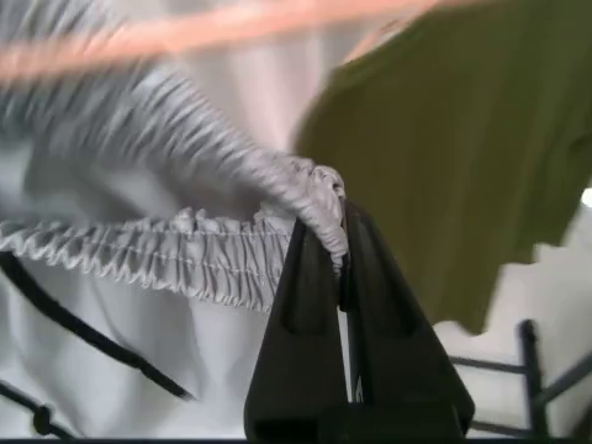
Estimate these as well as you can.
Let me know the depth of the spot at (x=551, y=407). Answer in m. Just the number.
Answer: 0.897
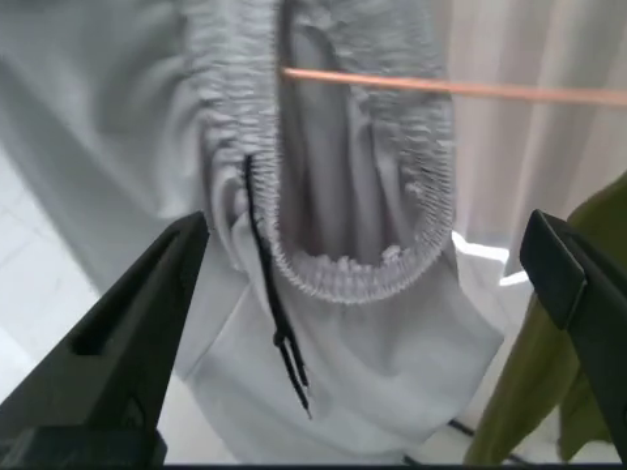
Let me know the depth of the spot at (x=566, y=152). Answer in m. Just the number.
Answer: 1.050
